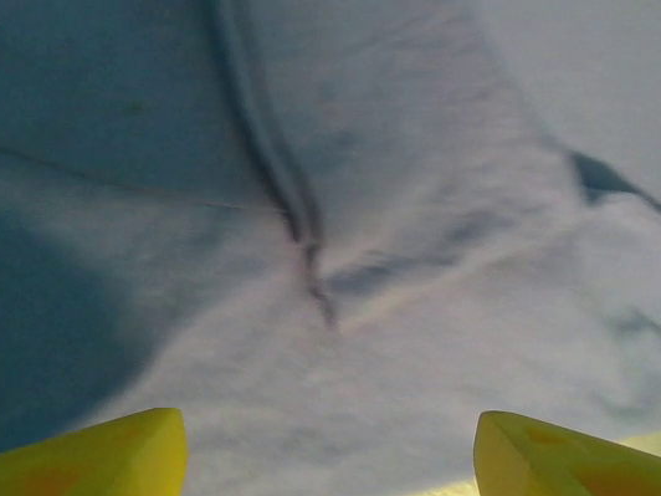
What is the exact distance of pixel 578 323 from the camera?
234 millimetres

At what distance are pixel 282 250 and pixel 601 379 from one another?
8.45 inches

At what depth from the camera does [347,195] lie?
0.143m

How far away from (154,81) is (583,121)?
0.176 m

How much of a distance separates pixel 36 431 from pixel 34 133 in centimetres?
6.5

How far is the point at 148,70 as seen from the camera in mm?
106

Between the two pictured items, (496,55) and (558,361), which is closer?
(496,55)

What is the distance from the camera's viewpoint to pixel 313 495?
0.508 feet

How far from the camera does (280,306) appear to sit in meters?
0.136

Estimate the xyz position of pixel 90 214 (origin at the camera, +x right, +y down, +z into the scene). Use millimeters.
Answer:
(-52, -7, 104)

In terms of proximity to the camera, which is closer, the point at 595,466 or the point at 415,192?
the point at 595,466

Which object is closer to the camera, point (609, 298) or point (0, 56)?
point (0, 56)

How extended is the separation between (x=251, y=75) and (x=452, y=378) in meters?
0.132

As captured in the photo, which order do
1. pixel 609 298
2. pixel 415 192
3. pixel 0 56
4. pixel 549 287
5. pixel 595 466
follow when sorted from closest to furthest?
pixel 595 466 → pixel 0 56 → pixel 415 192 → pixel 549 287 → pixel 609 298

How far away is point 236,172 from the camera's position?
0.400 ft

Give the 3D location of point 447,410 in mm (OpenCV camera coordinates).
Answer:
(46, 63, 187)

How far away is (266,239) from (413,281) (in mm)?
58

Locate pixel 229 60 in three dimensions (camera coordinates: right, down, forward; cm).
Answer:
(-2.4, -4.5, 11.6)

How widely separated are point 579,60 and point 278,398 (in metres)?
0.175

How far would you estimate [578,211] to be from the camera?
0.696 ft

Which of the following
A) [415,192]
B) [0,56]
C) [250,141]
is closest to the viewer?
[0,56]

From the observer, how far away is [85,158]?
0.102 m

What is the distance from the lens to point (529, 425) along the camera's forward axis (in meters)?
0.082
